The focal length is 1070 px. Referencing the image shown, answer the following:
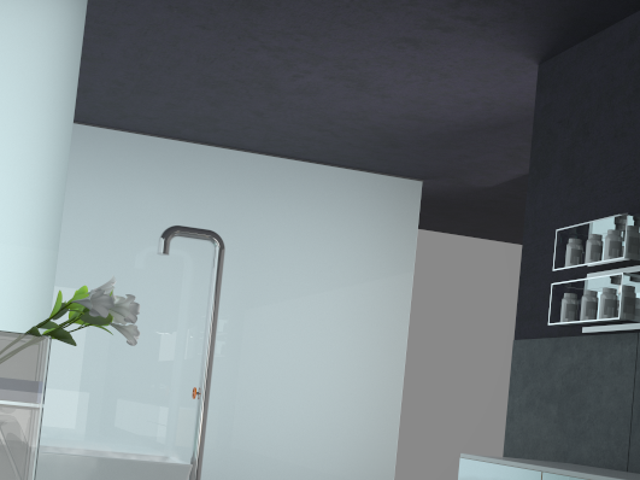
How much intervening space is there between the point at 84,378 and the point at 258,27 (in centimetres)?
432

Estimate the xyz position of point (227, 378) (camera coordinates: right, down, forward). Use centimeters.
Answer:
(-93, 138, 1060)

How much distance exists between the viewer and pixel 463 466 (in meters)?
6.15

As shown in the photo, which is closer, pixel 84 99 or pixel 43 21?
pixel 43 21

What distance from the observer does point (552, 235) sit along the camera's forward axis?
23.3 feet

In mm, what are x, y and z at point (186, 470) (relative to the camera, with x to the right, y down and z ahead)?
(-1169, 2017, 9177)

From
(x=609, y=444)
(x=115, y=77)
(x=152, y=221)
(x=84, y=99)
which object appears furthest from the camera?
(x=152, y=221)

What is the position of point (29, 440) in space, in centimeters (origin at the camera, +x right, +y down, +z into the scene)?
(-154, 106, 552)

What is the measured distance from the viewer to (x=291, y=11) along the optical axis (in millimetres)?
7070

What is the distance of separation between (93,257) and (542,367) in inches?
198

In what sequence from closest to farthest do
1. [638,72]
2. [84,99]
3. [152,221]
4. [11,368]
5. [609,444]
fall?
[11,368] < [609,444] < [638,72] < [84,99] < [152,221]

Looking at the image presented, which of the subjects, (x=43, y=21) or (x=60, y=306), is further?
(x=43, y=21)

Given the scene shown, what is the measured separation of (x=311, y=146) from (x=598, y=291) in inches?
181

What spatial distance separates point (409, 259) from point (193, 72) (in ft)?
12.3

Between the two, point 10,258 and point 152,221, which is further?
point 152,221

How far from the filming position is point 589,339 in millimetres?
6451

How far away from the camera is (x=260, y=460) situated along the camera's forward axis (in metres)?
10.6

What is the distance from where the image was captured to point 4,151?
21.1ft

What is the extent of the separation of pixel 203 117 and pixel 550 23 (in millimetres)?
3875

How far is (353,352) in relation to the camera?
11.1m

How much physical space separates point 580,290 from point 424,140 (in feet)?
12.0

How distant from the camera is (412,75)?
8132 mm

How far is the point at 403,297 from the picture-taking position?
11.3m
